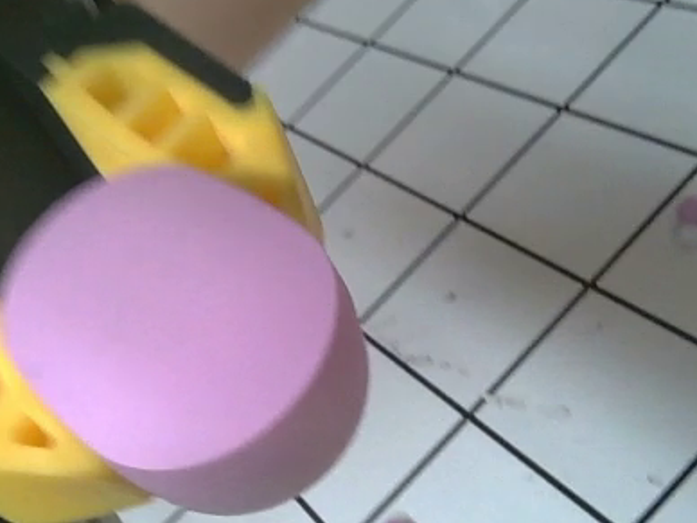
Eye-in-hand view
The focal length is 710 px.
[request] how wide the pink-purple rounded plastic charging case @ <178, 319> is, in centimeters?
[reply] 3.9 centimeters or so.
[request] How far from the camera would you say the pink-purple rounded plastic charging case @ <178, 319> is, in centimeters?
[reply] Around 9.2 centimeters.
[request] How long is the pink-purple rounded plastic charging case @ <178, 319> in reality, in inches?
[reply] Roughly 2.2 inches at its longest.
